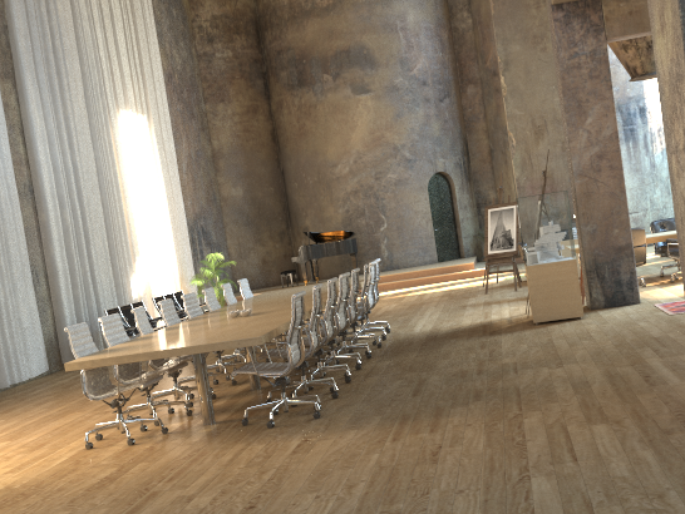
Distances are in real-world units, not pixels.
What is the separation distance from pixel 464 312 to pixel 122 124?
835cm

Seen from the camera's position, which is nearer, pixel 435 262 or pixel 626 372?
pixel 626 372

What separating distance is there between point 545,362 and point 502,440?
3.24 m

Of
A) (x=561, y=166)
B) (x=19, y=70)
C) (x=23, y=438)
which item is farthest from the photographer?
(x=561, y=166)

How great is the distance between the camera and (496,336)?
12.7 metres

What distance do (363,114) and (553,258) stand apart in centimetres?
660

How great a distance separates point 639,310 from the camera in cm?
1325

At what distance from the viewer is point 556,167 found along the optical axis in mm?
20882

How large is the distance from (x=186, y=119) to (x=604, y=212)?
14.7m

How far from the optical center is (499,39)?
68.7 feet

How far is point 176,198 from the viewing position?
24.1 m

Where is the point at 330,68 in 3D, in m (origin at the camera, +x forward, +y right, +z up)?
(27.95, -0.30, 4.71)

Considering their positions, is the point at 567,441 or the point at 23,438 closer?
the point at 567,441

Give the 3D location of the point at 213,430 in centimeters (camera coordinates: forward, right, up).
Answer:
(897, -106, -143)

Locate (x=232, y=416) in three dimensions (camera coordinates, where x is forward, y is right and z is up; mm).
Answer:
(9577, -962, -1403)

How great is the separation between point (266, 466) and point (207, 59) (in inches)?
892

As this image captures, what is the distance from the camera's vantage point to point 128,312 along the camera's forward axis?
1777 centimetres

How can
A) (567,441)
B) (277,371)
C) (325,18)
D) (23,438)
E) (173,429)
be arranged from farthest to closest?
1. (325,18)
2. (23,438)
3. (173,429)
4. (277,371)
5. (567,441)

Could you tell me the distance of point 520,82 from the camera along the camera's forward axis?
2091 cm

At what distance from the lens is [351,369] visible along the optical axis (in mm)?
11696

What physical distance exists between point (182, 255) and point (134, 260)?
324 centimetres

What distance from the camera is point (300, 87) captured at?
28435mm

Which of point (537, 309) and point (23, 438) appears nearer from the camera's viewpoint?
point (23, 438)
